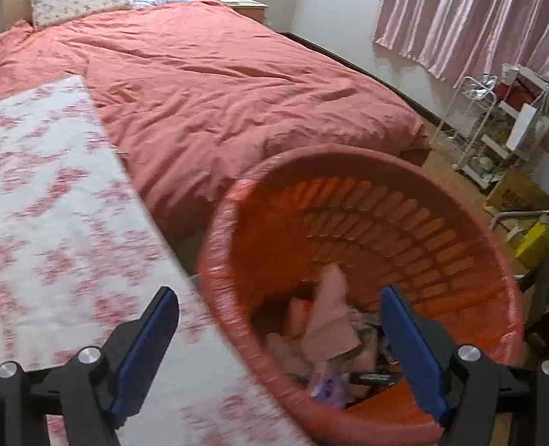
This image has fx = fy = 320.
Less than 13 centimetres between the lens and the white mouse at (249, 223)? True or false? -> There isn't a white mouse in this view.
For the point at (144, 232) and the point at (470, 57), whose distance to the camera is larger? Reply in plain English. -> When the point at (144, 232) and the point at (470, 57) are compared by camera distance, the farther is the point at (470, 57).
